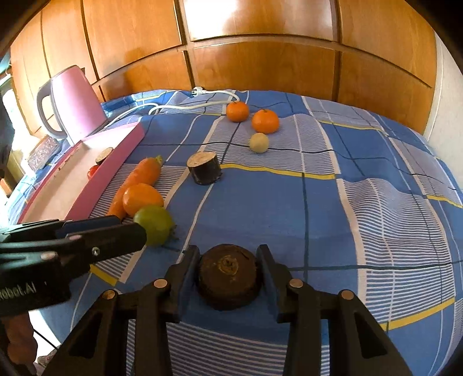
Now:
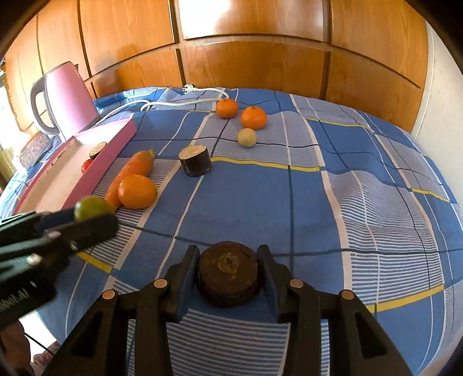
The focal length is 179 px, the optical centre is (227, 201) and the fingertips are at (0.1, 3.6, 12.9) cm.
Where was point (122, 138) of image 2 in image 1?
[129, 143]
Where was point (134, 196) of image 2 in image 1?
[139, 206]
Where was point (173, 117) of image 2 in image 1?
[182, 121]
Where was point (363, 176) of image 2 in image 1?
[379, 184]
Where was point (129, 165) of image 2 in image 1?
[136, 172]
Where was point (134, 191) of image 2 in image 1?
[139, 200]
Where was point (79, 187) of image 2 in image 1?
[85, 194]
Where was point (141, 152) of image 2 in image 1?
[148, 158]
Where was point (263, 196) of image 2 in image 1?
[276, 206]
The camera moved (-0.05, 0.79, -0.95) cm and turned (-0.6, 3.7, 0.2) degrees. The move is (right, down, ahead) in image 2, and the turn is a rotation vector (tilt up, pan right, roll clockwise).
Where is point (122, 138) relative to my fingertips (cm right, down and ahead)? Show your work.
Match in image 1: (129, 143)
Lens distortion: too large to triangulate
Estimated depth ~ 24.0 cm
Right of the camera ~ -17.1 cm
Down from the camera ~ -10.4 cm
Offset = (right, down, depth) - fingertips = (-17.1, -10.4, 24.0) - (0.1, 3.6, 12.9) = (-17.2, -14.0, 11.1) cm
Would the fingertips close on that exact spot? no
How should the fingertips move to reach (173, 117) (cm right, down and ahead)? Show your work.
Match in image 1: (182, 121)
Lens distortion: too large to triangulate
Estimated depth ~ 29.0 cm
Right of the camera ~ -9.9 cm
Down from the camera ~ -15.4 cm
Offset = (right, down, depth) - fingertips = (-9.9, -15.4, 29.0) - (0.1, 3.6, 12.9) = (-10.0, -19.0, 16.1) cm
Would the fingertips close on that exact spot? no
